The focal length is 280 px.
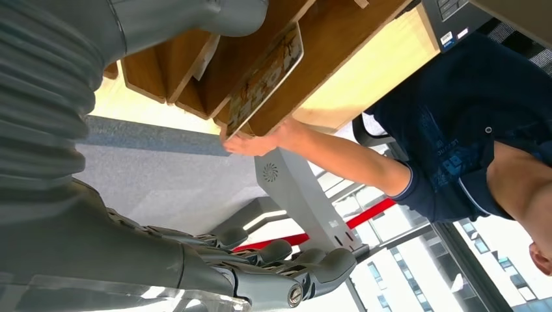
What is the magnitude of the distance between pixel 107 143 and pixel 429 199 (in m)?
1.49

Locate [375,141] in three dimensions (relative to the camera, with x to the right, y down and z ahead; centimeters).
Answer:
(33.6, -6.1, 93.5)

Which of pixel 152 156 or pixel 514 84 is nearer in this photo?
pixel 514 84

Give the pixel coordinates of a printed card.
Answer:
(267, 74)

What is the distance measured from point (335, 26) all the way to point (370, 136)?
2.703ft

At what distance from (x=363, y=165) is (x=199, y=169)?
5.558 ft

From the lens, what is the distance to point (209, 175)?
2.17 meters

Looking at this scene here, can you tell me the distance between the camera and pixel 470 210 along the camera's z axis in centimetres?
55.6

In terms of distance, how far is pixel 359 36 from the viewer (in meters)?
0.14

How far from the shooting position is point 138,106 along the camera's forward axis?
30.3 centimetres

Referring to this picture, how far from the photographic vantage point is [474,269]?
270.9 cm

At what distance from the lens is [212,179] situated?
2.25 meters

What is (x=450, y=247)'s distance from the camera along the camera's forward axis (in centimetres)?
281.9

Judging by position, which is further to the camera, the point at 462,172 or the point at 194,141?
the point at 194,141

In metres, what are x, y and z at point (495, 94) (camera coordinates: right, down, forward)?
(0.432, -0.128, 0.543)

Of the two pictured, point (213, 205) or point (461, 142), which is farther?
point (213, 205)

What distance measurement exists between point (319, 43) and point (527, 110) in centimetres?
58.2

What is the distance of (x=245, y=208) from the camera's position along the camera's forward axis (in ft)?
9.73
